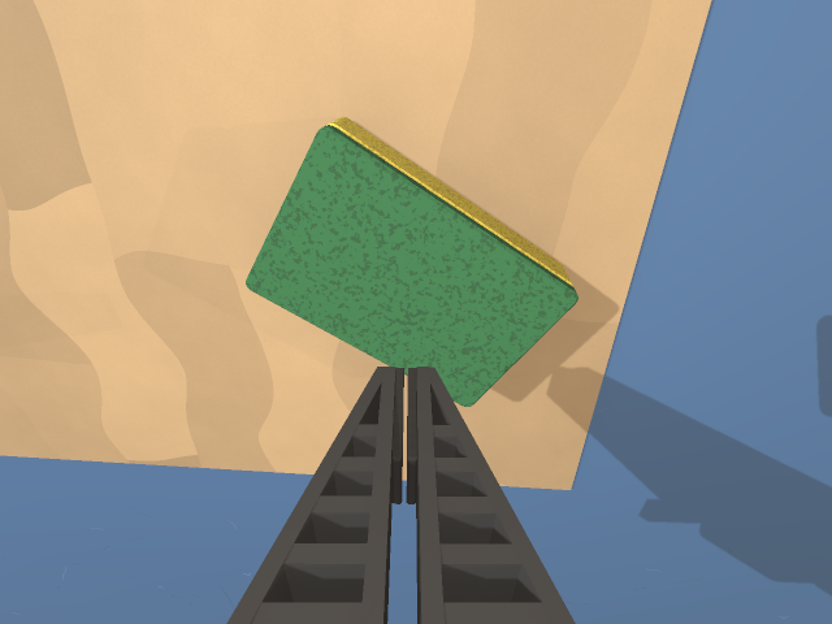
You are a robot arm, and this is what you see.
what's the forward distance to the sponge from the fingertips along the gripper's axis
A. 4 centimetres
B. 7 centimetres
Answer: A
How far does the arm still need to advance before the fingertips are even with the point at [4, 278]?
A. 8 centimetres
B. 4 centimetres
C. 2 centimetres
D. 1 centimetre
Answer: A
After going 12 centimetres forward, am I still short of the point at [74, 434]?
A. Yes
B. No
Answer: B
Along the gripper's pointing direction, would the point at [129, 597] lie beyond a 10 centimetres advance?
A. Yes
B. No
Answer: B
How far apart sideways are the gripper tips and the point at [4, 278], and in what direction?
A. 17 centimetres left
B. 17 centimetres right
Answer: A
